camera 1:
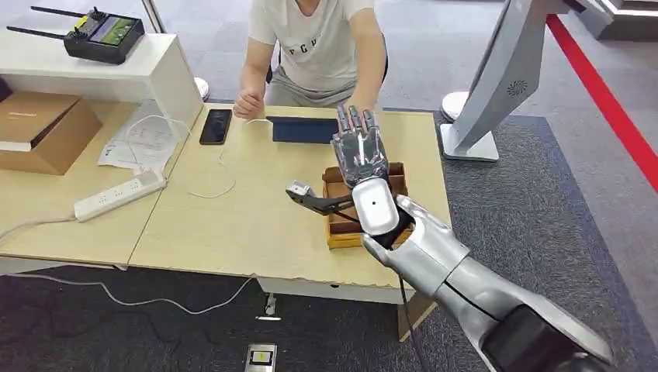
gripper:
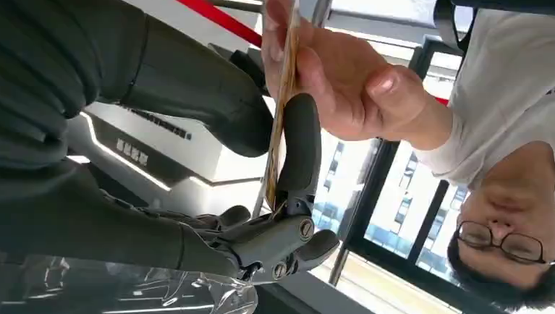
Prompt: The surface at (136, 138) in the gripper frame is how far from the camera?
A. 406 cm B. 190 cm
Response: A

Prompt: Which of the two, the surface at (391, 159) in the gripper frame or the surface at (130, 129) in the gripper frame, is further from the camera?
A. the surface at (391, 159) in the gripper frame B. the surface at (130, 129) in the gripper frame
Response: B

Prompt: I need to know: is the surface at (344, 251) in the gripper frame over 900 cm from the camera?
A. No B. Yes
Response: A

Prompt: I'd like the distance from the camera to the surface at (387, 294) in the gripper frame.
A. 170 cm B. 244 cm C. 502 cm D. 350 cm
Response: D

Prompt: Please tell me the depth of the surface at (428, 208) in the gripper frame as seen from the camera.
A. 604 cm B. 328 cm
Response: B

